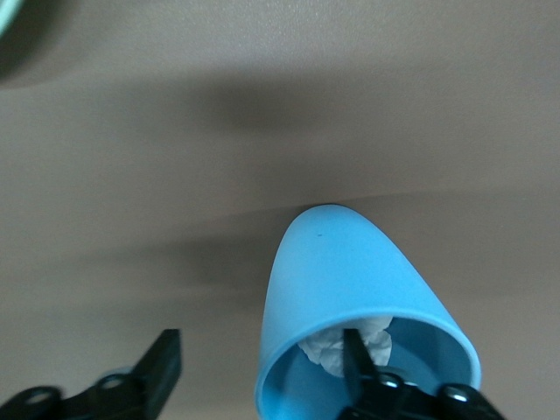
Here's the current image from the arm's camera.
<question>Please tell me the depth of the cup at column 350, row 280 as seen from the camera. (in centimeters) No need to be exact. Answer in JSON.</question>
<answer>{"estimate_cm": 12}</answer>
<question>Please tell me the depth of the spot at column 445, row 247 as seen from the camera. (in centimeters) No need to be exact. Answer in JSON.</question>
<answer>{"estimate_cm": 21}</answer>
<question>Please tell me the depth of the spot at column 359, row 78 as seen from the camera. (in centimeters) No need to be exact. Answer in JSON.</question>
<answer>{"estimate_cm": 17}</answer>
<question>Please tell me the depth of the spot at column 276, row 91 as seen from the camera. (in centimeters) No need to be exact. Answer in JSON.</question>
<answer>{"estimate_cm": 17}</answer>
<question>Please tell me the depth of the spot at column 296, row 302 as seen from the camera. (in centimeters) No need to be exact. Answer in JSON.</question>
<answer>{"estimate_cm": 12}</answer>
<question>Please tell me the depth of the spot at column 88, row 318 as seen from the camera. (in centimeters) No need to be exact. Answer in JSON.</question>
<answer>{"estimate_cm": 23}</answer>
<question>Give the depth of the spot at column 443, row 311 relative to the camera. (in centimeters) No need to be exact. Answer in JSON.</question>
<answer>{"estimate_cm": 11}</answer>
